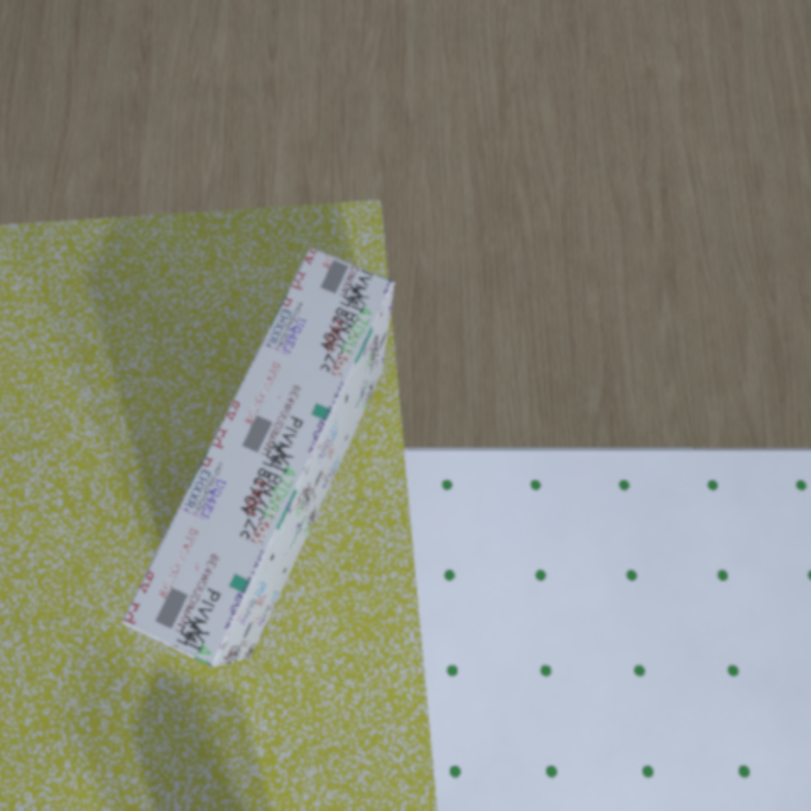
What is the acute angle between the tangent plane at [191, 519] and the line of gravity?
roughly 90 deg
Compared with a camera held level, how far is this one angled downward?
roughly 75 deg
